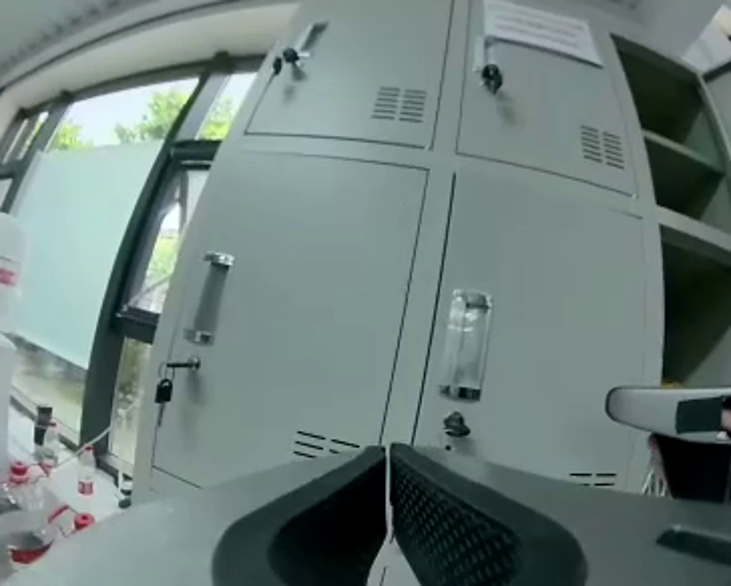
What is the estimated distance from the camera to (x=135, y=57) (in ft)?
4.58

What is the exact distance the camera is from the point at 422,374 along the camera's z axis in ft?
0.96

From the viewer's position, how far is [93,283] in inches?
49.46

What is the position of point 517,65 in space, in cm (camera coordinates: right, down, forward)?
(23.1, -35.5, 37.5)

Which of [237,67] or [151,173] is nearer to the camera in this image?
[151,173]

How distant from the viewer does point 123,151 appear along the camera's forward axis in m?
1.43

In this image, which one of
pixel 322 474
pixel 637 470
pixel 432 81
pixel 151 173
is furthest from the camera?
pixel 151 173

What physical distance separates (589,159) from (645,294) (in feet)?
0.62

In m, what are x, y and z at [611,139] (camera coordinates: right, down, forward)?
(0.349, -0.223, 0.334)

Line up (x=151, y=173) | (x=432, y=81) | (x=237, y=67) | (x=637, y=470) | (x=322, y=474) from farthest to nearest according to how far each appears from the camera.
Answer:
1. (x=237, y=67)
2. (x=151, y=173)
3. (x=432, y=81)
4. (x=637, y=470)
5. (x=322, y=474)

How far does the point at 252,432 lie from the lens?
0.972 feet

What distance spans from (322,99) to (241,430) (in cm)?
43.5

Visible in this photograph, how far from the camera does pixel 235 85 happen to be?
1.45m

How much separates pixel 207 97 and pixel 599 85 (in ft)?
5.76

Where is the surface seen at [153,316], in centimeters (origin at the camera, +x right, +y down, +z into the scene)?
(-90.7, 9.6, 115.9)

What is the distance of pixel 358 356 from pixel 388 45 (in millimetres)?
469

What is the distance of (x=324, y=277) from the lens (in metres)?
0.33

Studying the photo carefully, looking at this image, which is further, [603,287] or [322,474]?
[603,287]

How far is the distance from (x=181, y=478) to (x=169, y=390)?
0.356 feet

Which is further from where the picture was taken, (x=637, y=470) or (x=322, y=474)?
(x=637, y=470)

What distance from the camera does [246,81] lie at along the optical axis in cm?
144.5

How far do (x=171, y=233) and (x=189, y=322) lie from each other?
1.26 m

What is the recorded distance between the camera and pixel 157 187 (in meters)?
1.25
